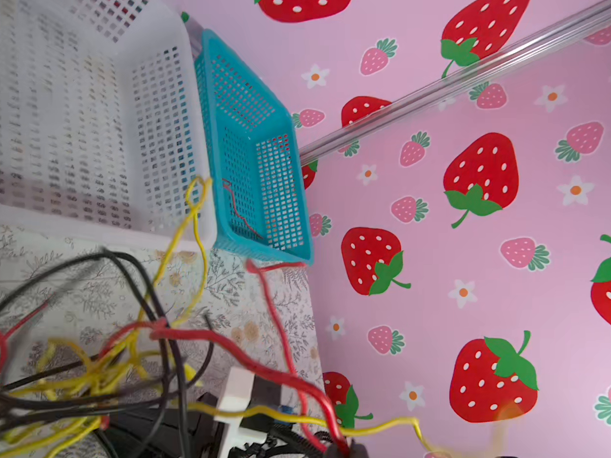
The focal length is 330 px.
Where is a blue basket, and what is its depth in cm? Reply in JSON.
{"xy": [260, 206], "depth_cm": 72.6}
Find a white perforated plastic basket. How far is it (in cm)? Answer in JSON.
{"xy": [49, 130], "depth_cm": 37.6}
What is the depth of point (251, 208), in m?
0.695
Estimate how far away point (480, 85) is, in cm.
80.0
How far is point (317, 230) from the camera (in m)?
0.944
